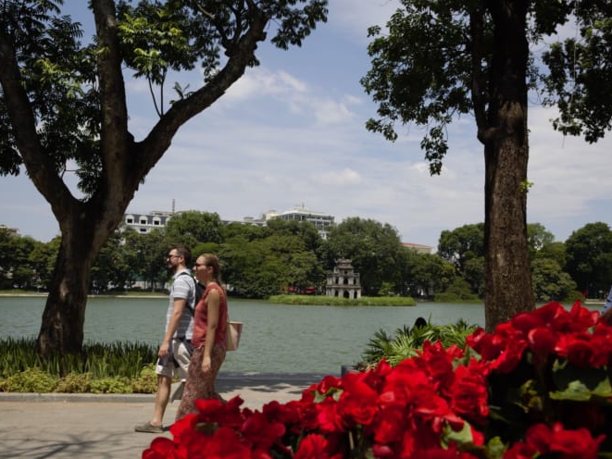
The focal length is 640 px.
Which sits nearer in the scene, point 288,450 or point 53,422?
point 288,450

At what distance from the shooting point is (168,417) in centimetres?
775

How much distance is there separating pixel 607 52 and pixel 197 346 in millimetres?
11070

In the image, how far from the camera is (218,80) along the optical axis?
11.1m

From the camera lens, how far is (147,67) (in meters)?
9.89

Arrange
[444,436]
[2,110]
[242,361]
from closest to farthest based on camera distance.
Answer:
[444,436] < [2,110] < [242,361]

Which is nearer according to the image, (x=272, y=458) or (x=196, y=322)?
(x=272, y=458)

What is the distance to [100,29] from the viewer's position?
33.9ft

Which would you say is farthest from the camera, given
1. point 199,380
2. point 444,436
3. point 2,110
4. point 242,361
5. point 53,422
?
point 242,361

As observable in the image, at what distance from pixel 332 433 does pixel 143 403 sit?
24.7ft

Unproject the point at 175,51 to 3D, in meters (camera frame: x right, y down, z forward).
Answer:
(-2.11, -2.88, 10.36)

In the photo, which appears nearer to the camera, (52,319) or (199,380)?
(199,380)

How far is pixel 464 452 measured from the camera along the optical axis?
1.71m

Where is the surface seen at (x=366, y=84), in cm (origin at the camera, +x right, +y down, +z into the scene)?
(136, -328, 1453)

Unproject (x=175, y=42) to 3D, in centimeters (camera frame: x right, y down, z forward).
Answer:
(-205, -294, 1005)

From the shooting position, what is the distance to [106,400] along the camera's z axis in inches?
346

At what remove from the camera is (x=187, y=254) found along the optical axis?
23.5 feet

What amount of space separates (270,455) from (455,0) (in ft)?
35.2

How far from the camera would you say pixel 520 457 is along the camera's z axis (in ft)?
5.51

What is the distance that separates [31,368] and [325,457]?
8.67 m

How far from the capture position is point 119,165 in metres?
10.5

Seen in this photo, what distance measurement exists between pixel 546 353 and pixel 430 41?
11.9m

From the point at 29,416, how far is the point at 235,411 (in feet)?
21.3
